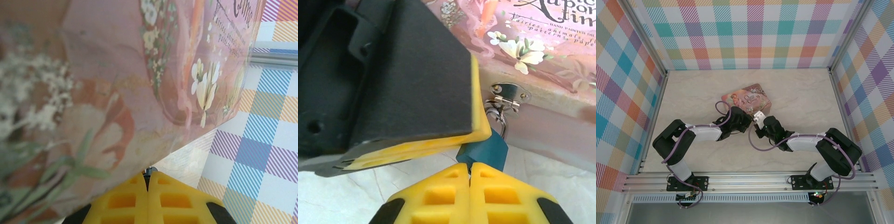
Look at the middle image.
* **gripper tip distance to the padlock seen at (483, 150):** 1.2 cm
